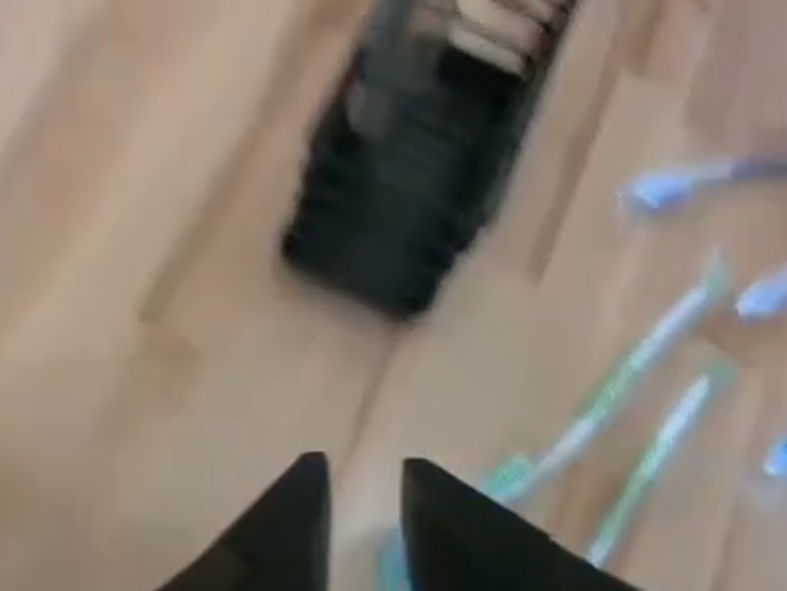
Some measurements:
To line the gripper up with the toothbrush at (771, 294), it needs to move 11 in right.
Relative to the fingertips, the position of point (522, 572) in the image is lower.
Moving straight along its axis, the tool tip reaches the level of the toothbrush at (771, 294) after 12 in.
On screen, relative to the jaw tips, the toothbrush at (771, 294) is higher.
